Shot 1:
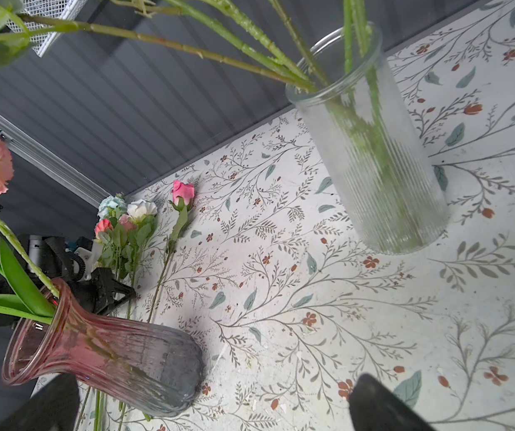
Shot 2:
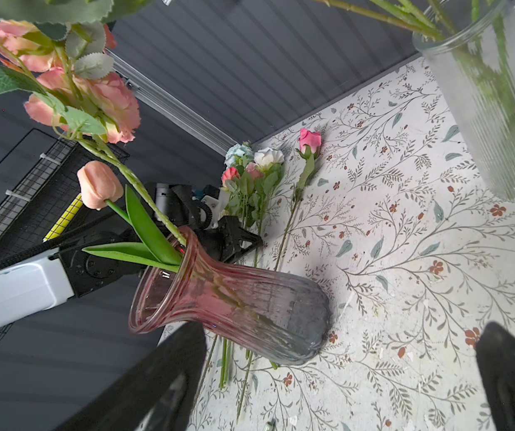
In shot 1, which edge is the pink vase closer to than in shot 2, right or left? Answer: Left.
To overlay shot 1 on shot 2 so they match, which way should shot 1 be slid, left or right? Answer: Right.
